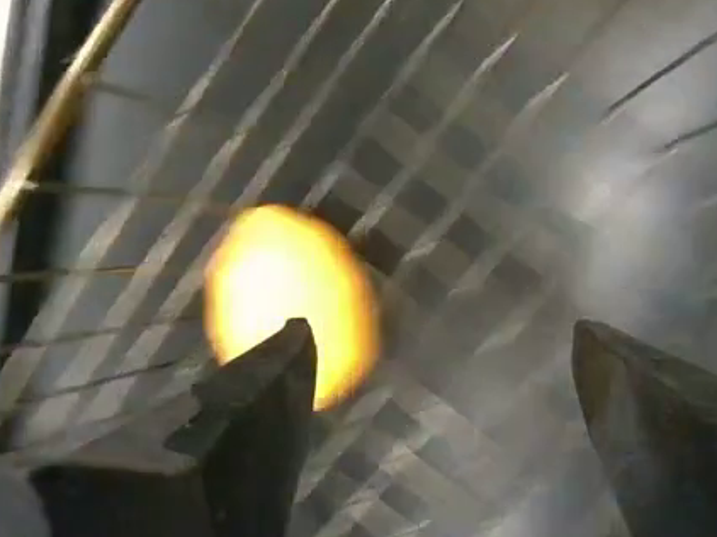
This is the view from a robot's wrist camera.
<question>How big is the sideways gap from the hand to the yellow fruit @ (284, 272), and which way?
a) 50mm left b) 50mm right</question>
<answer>a</answer>
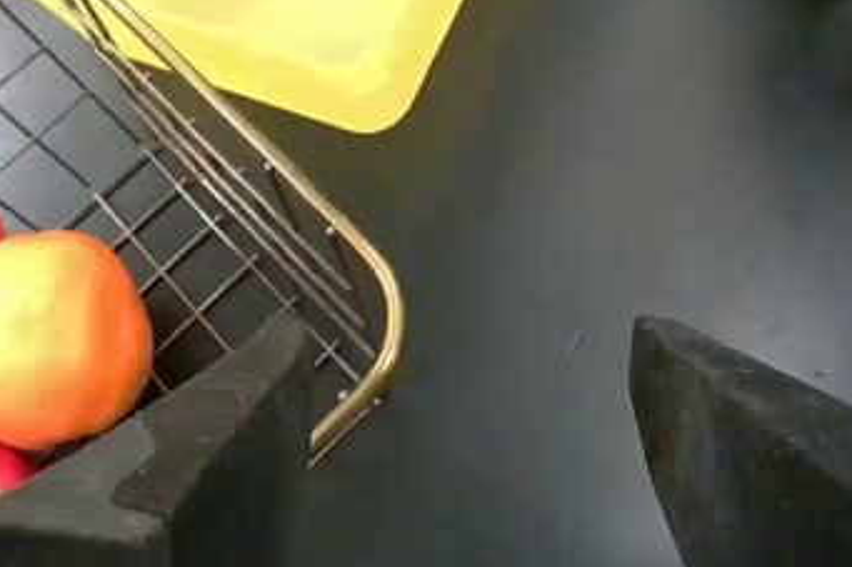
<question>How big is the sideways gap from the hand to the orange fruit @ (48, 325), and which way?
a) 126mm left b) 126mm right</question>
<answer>a</answer>
